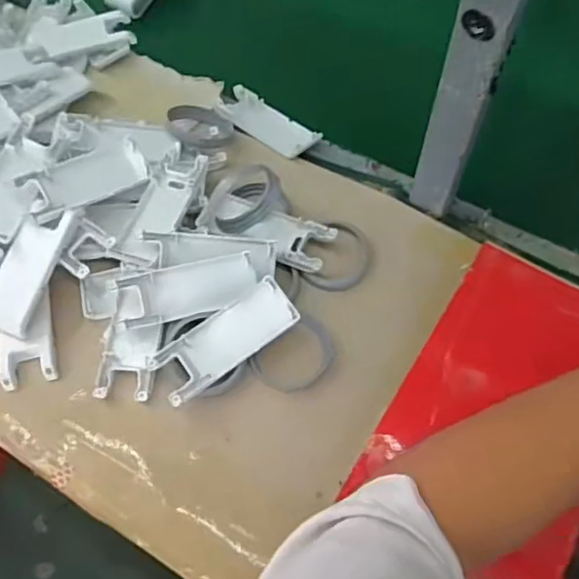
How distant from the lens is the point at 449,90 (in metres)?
0.382

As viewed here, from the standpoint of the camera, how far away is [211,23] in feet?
2.270

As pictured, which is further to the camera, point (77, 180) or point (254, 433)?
point (77, 180)

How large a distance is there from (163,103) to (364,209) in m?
0.221

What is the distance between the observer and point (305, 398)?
0.421 m

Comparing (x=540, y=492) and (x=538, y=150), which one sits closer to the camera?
(x=540, y=492)

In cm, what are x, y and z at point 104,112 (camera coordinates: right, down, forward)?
(-17.1, -16.4, 54.5)

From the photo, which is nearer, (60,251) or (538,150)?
(60,251)

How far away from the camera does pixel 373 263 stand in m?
0.462

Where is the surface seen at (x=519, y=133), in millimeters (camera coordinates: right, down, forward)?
(284, -193, 737)

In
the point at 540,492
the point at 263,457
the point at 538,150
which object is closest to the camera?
the point at 540,492

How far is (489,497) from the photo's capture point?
1.219ft

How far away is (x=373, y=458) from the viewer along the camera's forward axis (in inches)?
15.60

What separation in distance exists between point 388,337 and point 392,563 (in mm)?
197

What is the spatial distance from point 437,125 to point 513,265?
12.7cm

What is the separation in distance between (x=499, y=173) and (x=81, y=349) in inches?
22.82

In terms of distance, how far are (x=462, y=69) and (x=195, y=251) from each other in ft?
0.713

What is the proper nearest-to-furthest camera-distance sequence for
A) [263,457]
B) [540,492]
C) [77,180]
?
[540,492]
[263,457]
[77,180]

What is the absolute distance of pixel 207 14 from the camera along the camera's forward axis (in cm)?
69.2

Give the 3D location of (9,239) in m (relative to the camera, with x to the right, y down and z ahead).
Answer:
(-0.205, -0.037, 0.431)

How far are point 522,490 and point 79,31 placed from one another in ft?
1.825

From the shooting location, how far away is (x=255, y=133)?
52.8 cm

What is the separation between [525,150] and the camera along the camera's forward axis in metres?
0.726
